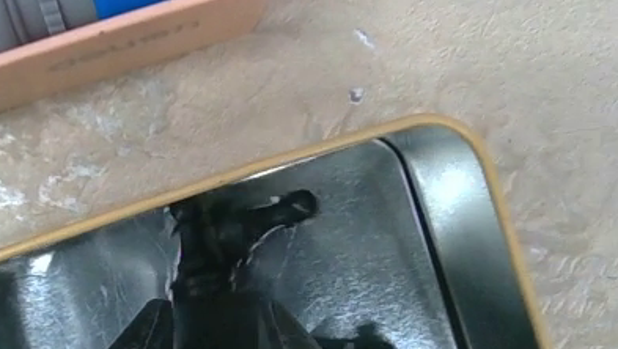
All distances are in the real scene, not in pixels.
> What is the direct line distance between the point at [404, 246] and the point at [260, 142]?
I'd say 4.2 centimeters.
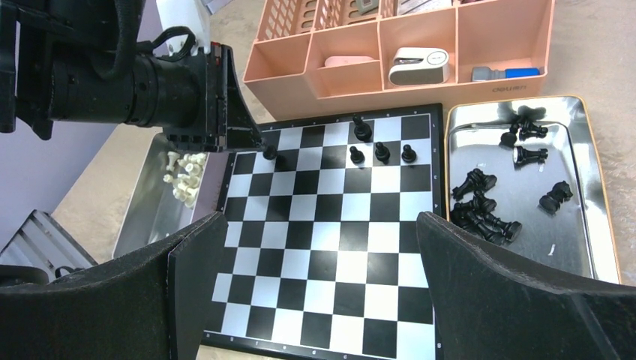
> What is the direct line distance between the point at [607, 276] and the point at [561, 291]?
I'd say 27.6 centimeters.
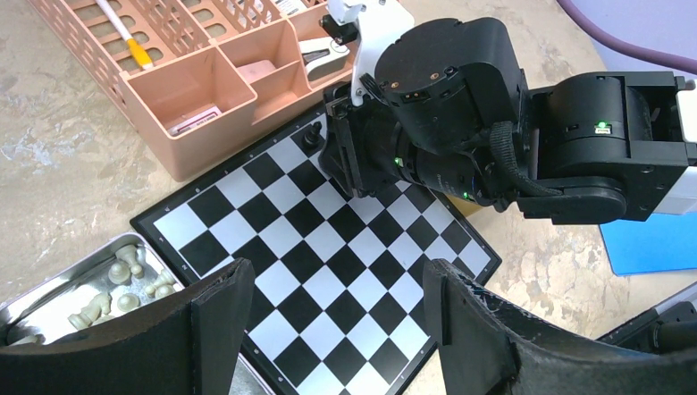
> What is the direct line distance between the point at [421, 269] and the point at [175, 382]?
I'd say 34.9 centimeters.
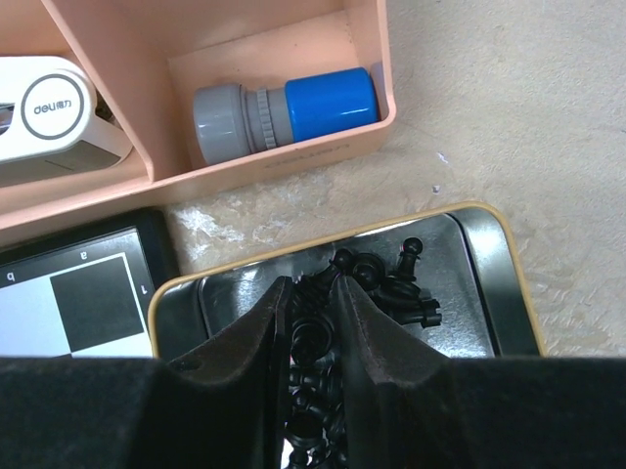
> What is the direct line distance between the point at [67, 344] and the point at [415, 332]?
I'd say 14.0 centimeters.
